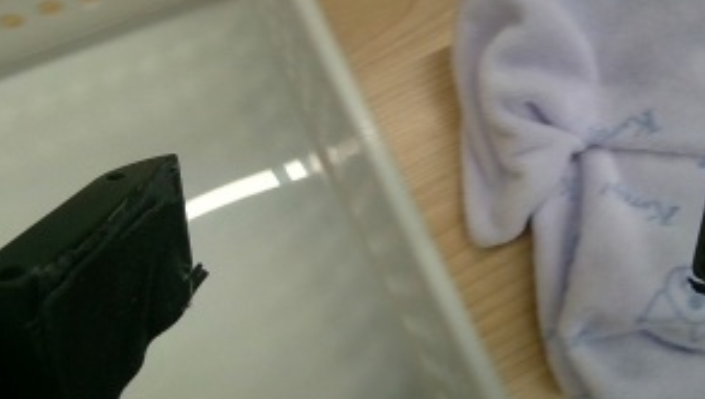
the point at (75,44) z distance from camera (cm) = 22.1
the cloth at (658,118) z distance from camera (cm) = 18.5
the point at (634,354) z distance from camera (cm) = 18.8
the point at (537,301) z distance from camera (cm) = 20.1
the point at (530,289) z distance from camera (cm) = 21.1
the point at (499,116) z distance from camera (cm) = 18.7
